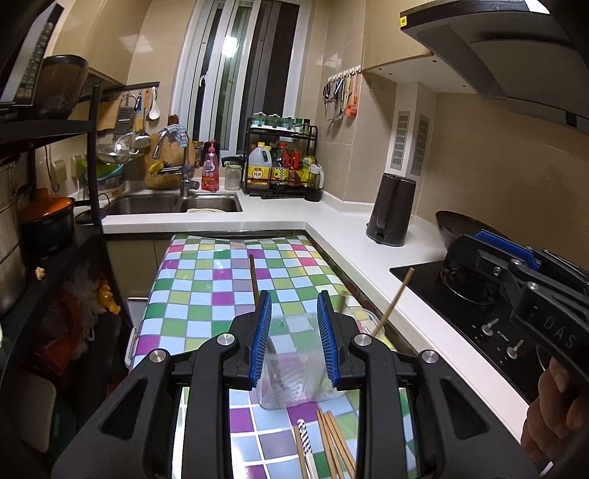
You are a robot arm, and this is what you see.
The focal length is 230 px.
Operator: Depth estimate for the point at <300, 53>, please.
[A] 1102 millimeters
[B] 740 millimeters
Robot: [A] 1102 millimeters
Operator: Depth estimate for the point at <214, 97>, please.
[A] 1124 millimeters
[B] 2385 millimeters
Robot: [A] 1124 millimeters
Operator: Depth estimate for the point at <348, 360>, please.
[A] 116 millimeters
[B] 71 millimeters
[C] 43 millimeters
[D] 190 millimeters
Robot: [B] 71 millimeters
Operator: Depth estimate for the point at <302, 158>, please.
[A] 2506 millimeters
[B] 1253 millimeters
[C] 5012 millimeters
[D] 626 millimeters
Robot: [B] 1253 millimeters
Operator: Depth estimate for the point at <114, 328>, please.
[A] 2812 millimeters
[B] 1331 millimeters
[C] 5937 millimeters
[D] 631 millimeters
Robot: [D] 631 millimeters
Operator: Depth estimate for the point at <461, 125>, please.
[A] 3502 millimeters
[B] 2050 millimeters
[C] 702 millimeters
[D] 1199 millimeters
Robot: [C] 702 millimeters
